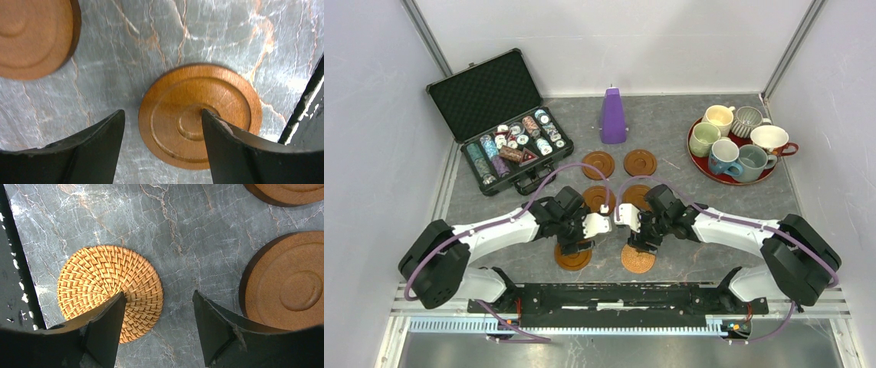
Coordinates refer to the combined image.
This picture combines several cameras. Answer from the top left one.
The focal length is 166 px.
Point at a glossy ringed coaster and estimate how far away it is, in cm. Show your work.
Location: (179, 99)
Opposite edges: (147, 147), (245, 79)
Apparent size = √((245 - 147)² + (147 - 79)²) = 119 px
Real size ≈ 11.2 cm
Distance from the camera = focal length × real size / apparent size = 166 × 11.2 / 119 = 15.6 cm
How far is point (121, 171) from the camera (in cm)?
19.2
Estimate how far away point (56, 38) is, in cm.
12.5
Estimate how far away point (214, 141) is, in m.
0.114
